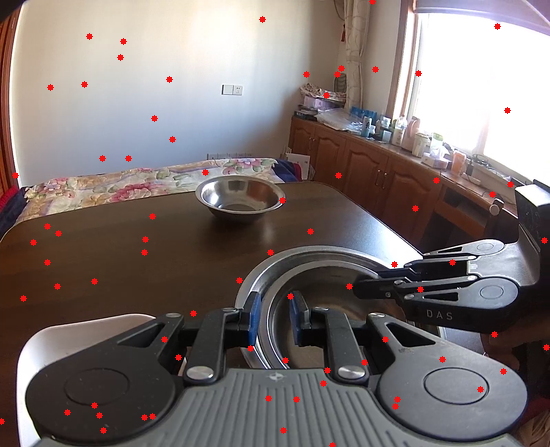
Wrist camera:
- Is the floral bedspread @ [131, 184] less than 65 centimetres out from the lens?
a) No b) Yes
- a) No
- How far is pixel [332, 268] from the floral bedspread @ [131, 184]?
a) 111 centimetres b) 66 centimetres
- a) 111 centimetres
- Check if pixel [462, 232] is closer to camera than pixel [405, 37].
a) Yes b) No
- a) Yes
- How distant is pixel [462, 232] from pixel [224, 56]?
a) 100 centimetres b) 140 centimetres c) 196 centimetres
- c) 196 centimetres
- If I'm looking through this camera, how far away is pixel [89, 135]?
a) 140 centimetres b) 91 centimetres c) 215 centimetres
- a) 140 centimetres
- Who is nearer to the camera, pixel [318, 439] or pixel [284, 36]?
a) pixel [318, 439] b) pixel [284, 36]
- a) pixel [318, 439]
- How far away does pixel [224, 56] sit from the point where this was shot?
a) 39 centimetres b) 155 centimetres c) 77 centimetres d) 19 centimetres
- b) 155 centimetres
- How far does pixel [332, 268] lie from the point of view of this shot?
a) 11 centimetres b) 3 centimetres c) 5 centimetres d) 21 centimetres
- d) 21 centimetres
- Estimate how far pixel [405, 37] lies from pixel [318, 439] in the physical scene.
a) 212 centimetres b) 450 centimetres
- a) 212 centimetres
